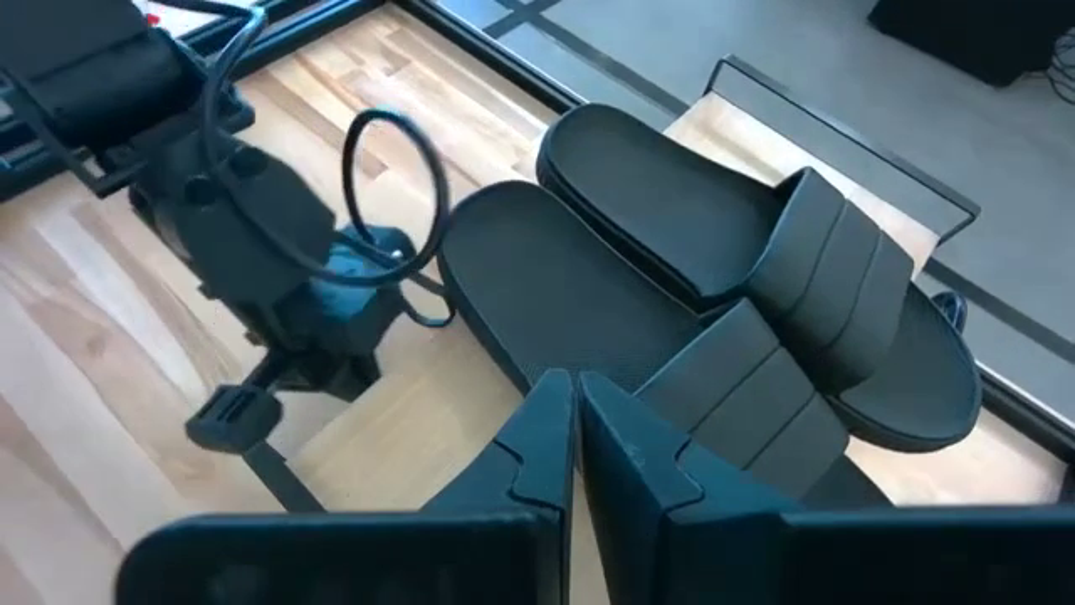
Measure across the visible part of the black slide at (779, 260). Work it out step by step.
Real span ~ 27.8 cm
Edge pixels: (579, 110), (979, 411)
Apparent span = sqrt((979 - 579)**2 + (411 - 110)**2) = 501 px
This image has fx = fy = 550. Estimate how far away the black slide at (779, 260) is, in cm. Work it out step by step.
Distance from the camera = focal length * real span / apparent span = 550 * 27.8 / 501 = 30.5 cm
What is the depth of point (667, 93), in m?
1.98
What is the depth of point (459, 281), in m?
0.29
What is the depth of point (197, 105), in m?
0.25
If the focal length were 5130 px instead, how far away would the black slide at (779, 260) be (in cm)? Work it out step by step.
Distance from the camera = focal length * real span / apparent span = 5130 * 27.8 / 501 = 284.7 cm
